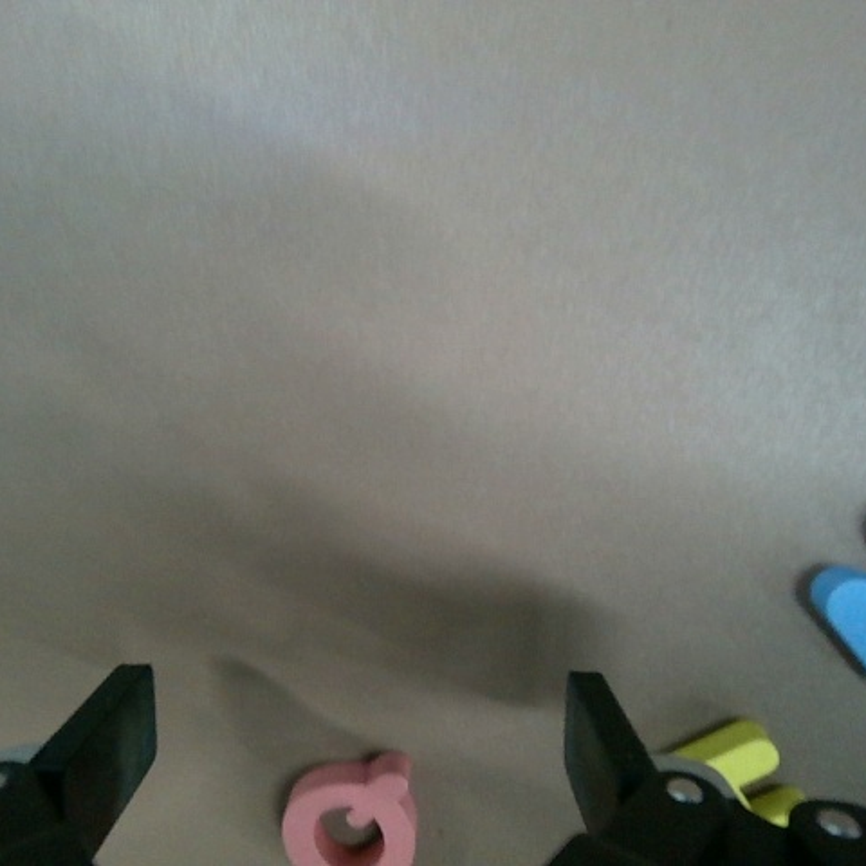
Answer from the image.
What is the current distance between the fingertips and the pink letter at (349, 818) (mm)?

27 mm

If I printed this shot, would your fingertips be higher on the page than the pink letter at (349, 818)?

yes

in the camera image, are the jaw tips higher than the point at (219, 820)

yes

